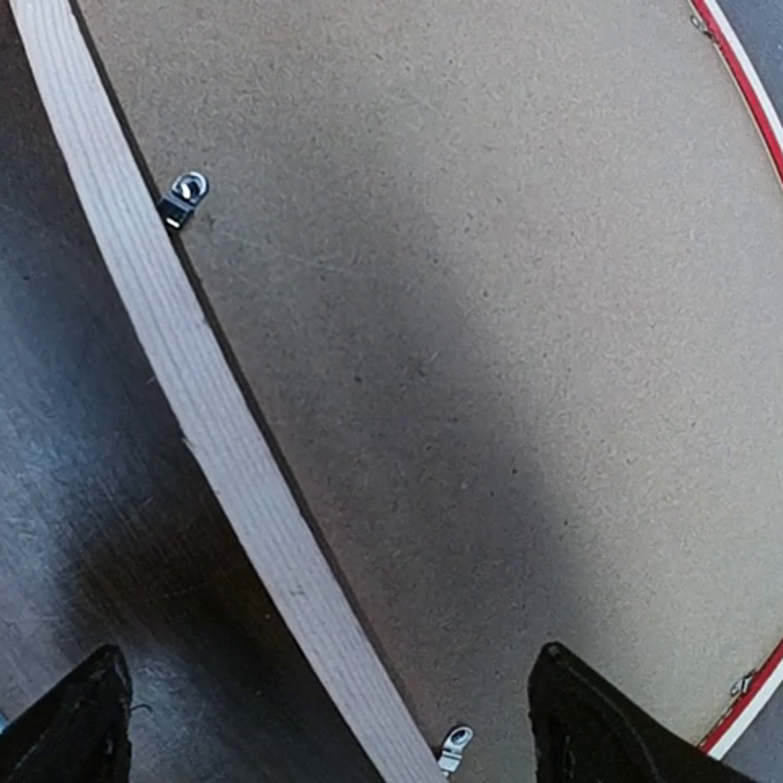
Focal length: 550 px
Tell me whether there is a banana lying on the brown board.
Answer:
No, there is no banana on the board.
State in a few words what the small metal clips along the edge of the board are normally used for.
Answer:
Holding the backing in place
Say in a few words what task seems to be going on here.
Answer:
Handling a framed board from behind
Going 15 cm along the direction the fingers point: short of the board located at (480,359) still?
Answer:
no
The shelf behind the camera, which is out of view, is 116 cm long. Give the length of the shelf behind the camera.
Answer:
The shelf behind the camera is 116 cm long.
